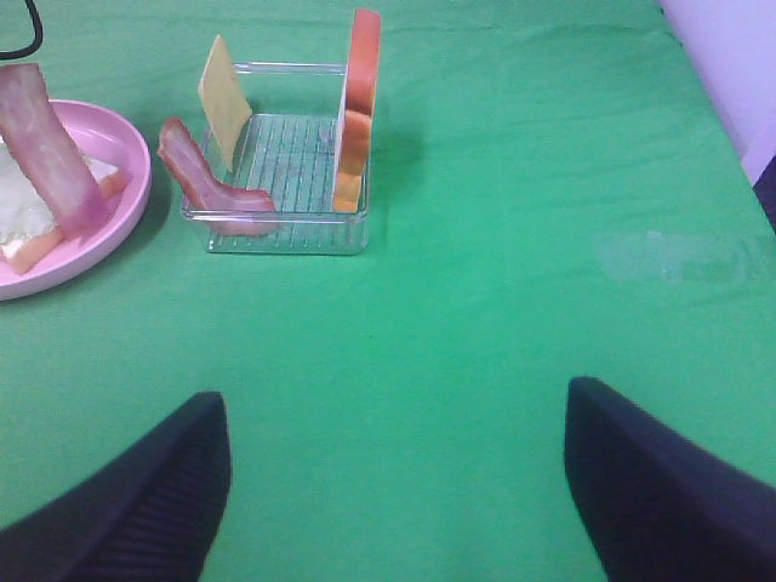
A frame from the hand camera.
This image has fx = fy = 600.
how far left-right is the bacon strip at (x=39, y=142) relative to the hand For the bacon strip at (x=39, y=142): 23.4 cm to the left.
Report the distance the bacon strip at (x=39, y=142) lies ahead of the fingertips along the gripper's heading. Roughly 33.0 cm.
